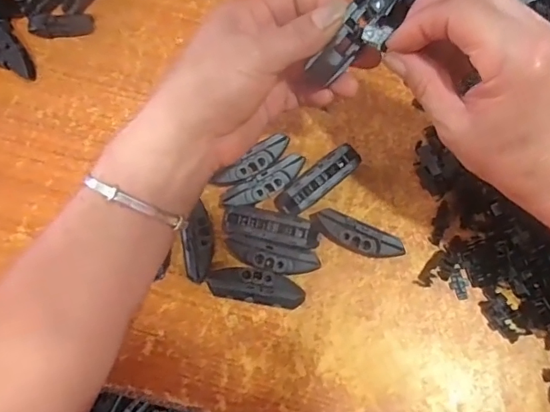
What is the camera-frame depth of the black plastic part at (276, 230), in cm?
37.8
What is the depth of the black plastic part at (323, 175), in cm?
39.2
